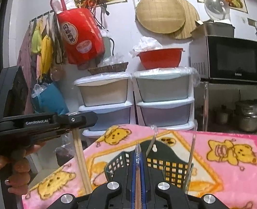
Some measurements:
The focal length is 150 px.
- extra depth of the pink blanket at <247, 178> over pixel <14, 121>: 0.164 meters
- pixel <66, 127> camera range: 0.178 meters
- pixel <88, 142> z-depth: 0.961 meters
- camera range to pixel <228, 206>: 0.226 meters
- camera depth of pixel <133, 189>: 0.075 meters
- distance from camera to pixel <24, 142>: 0.146 meters
- pixel <180, 73> depth from viewpoint: 0.742 meters
